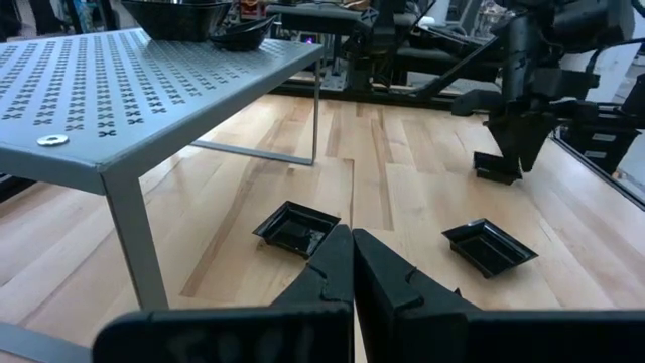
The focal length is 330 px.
Find the distance between pixel (328, 107) and the camera. Report lengths in centimetres. Roughly is fine. Around 71 cm
Find the distance between pixel (221, 234) and the camera. Report lengths in centimetres. Roughly is fine. Around 32 cm
Find the distance between pixel (427, 51) and the camera. Report lengths in centimetres. Roughly is fine. Around 114 cm
